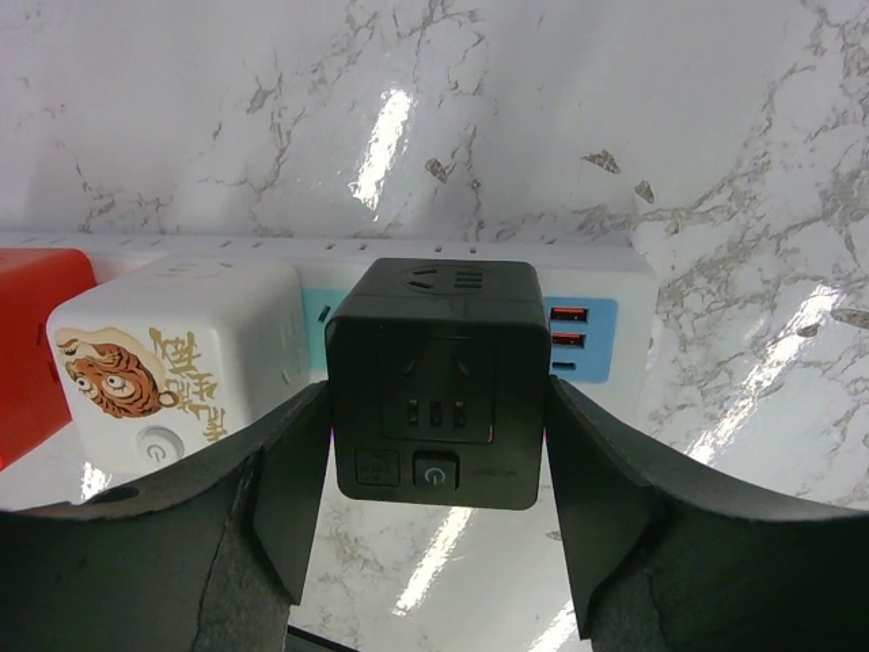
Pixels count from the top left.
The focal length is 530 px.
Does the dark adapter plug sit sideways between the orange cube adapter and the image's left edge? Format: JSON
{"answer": "no"}
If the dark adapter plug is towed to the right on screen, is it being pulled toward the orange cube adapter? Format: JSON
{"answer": "no"}
